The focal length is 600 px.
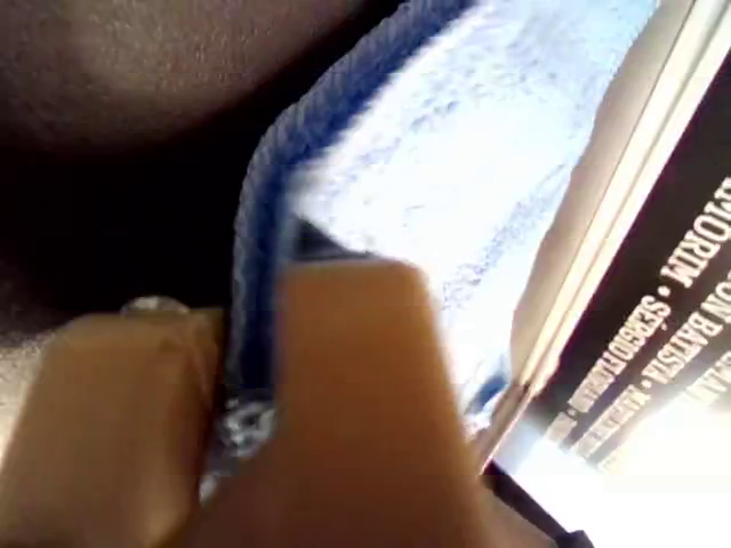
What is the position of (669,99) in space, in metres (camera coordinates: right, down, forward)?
(0.184, -0.103, 0.333)

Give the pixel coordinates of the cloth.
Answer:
(457, 171)

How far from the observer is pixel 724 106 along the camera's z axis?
39.2 centimetres

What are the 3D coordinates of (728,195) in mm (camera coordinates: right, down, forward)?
(287, -65, 443)

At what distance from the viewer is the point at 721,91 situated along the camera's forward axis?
387 millimetres

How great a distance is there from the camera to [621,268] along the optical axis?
580mm

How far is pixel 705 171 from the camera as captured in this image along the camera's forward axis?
17.32 inches

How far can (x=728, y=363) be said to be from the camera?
0.574 m

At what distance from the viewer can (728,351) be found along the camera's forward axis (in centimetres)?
56.2

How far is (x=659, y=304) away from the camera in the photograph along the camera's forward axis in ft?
1.900

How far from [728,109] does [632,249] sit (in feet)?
0.589

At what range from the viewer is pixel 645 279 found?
0.567 m
